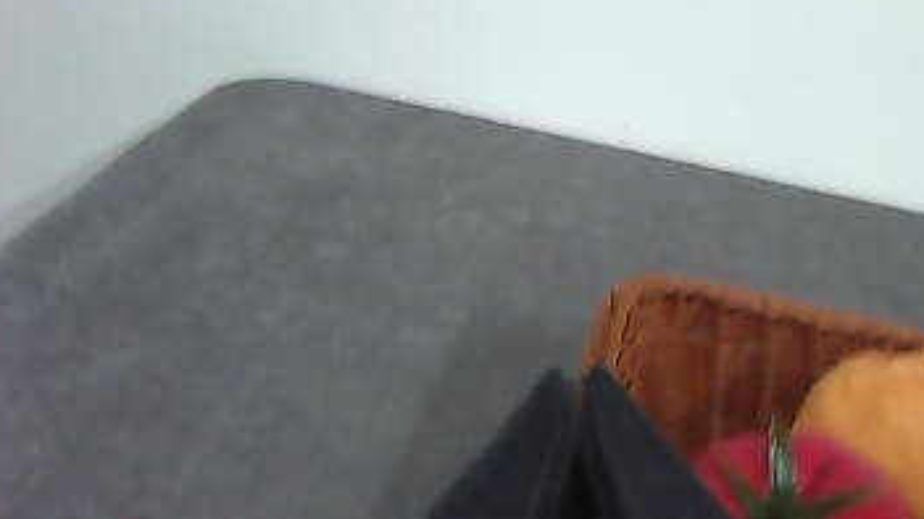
Query: Project the fingertip-to-tomato vector onto the approach axis: how long is it?
A. 18 cm
B. 38 cm
Result: A. 18 cm
Query: how much do we translate the arm in the plane at right angles to the fingers to target the tomato
A. 7 cm to the right, then 15 cm up
B. 7 cm to the left, then 15 cm down
C. 7 cm to the right, then 15 cm down
D. 7 cm to the left, then 15 cm up
Result: C. 7 cm to the right, then 15 cm down
